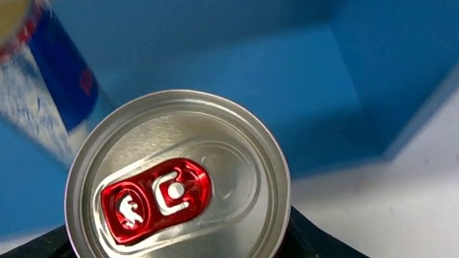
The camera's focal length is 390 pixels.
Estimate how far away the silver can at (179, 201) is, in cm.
9.1
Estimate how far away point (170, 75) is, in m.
0.282
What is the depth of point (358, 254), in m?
0.089
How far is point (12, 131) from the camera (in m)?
0.276
